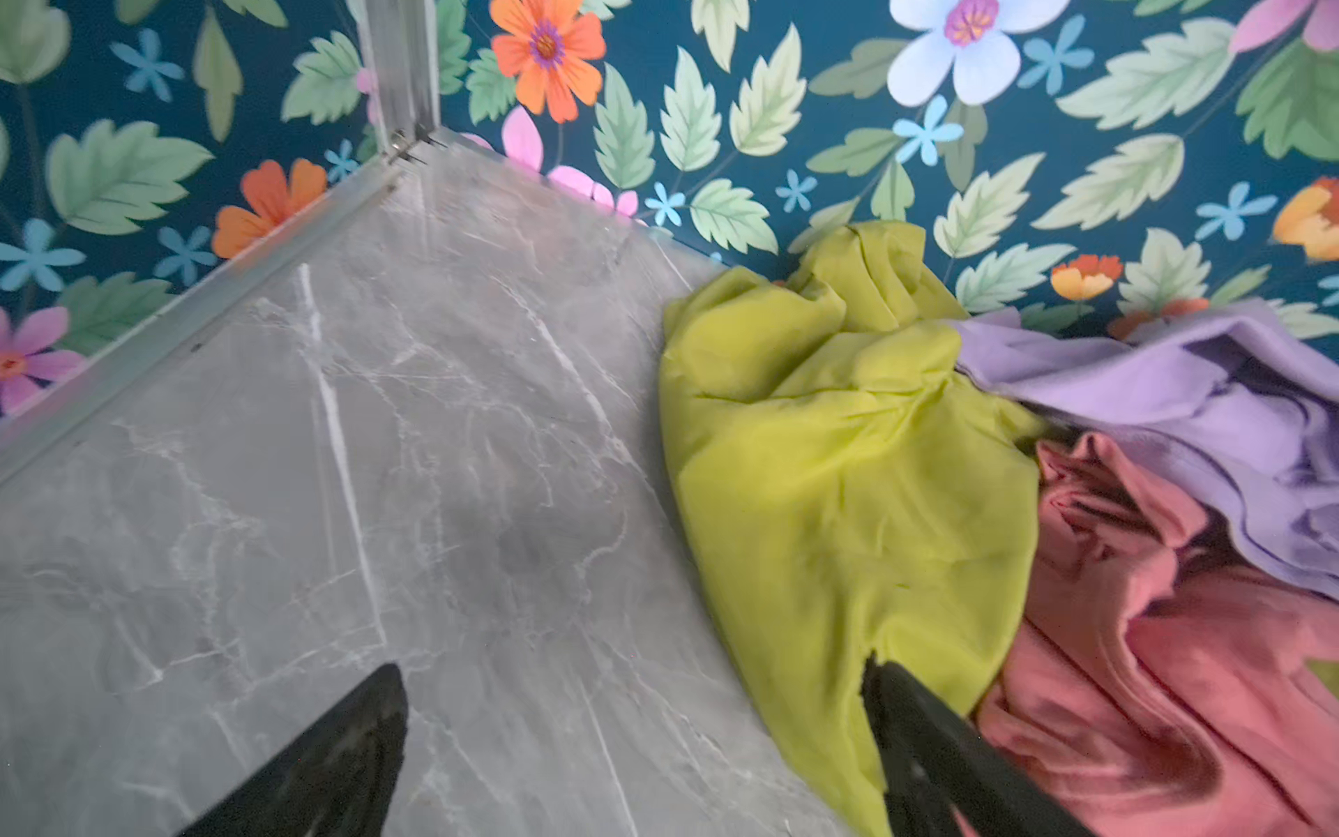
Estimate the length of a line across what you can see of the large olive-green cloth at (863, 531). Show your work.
Real size ≈ 16.8 cm
Opposite edges: (705, 592), (1036, 466)
Size in pixels = √((1036 - 705)² + (592 - 466)²) = 354 px
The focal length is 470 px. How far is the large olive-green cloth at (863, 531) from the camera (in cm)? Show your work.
Depth = focal length · real size / size in pixels = 470 · 16.8 / 354 = 22.3 cm
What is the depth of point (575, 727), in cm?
18.6
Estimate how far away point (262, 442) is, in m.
0.210
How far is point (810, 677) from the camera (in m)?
0.179
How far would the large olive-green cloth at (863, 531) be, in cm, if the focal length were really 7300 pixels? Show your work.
Depth = focal length · real size / size in pixels = 7300 · 16.8 / 354 = 346.4 cm
